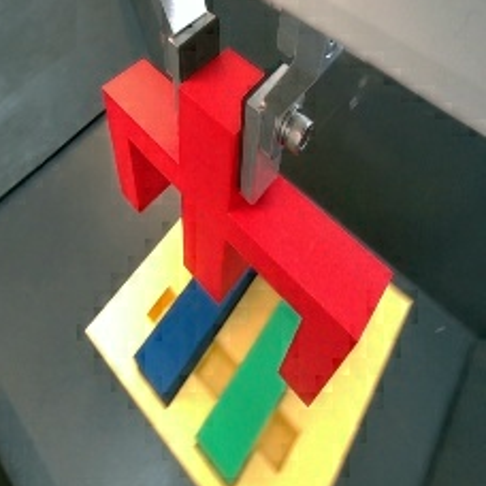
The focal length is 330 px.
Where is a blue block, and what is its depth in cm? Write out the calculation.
Pixel: (197, 318)
Edge pixels: (168, 309), (212, 339)
Size in pixels = sqrt((212 - 168)^2 + (339 - 309)^2) = 53 px
True size: about 4.5 cm
Distance from the camera = focal length * true size / size in pixels = 330 * 4.5 / 53 = 28.0 cm
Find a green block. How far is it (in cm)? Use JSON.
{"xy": [250, 399], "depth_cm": 26.8}
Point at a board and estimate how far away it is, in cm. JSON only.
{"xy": [357, 378], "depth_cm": 29.9}
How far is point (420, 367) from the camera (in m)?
0.356
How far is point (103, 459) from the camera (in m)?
0.321
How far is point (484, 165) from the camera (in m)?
0.293
